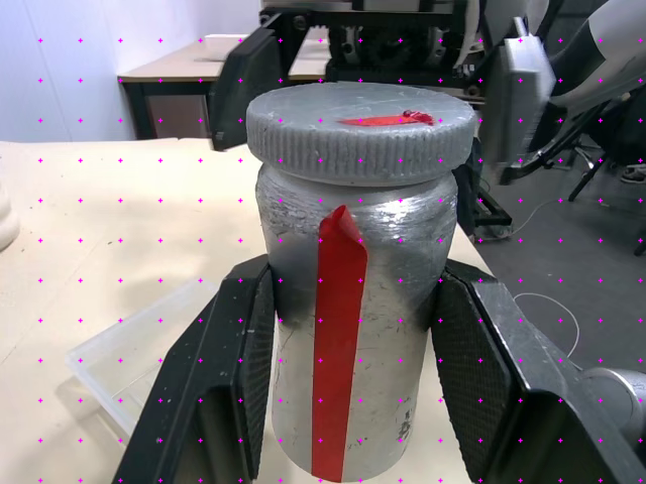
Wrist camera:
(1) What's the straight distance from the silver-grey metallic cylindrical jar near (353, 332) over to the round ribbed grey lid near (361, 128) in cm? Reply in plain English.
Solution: 4.1 centimeters
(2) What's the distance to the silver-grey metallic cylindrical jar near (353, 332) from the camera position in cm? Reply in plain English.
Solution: The silver-grey metallic cylindrical jar near (353, 332) sits about 8.2 centimeters away.
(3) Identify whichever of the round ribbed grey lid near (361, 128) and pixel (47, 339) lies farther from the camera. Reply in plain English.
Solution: That's pixel (47, 339).
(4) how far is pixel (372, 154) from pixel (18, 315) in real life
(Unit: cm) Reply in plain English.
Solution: I'd say 38.2 centimeters.
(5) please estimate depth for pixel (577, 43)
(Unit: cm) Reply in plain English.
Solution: It's about 26.9 centimeters away.
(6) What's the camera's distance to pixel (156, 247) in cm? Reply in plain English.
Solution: The depth is 41.7 centimeters.
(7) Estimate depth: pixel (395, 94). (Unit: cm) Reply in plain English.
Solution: Around 9.3 centimeters.
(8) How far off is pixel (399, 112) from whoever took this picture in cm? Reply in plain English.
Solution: It's roughly 7.7 centimeters from the lens.
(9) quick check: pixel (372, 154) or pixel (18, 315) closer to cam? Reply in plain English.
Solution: The closer one is pixel (372, 154).
